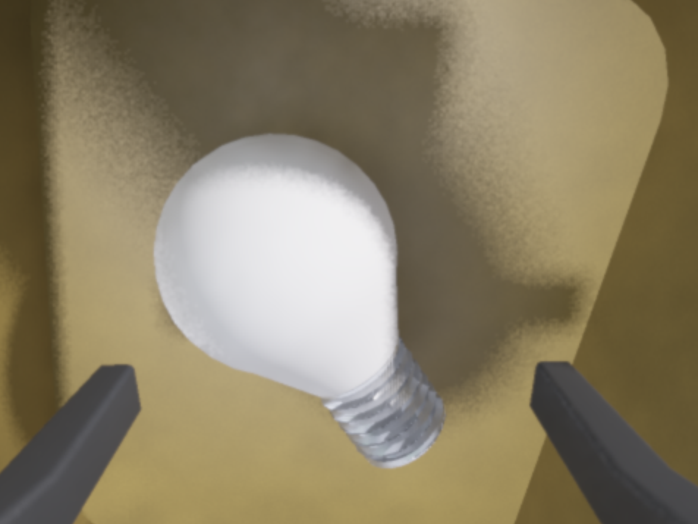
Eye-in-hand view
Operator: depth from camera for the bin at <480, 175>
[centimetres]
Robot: Around 13.3cm.
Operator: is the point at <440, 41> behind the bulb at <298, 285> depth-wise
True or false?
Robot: True
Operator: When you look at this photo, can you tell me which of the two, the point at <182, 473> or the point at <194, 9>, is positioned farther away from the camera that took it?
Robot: It would be the point at <182, 473>.
